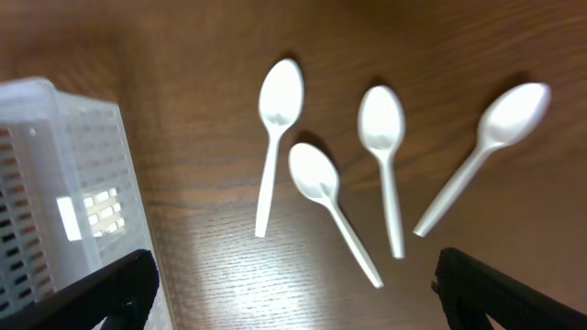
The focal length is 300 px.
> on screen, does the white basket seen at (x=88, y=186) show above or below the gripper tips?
Above.
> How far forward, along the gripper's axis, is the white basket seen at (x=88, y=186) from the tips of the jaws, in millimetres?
~117 millimetres.
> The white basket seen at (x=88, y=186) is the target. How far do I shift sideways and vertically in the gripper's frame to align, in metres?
0.15 metres to the left, then 0.03 metres down.
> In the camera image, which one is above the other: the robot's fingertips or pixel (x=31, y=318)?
The robot's fingertips.
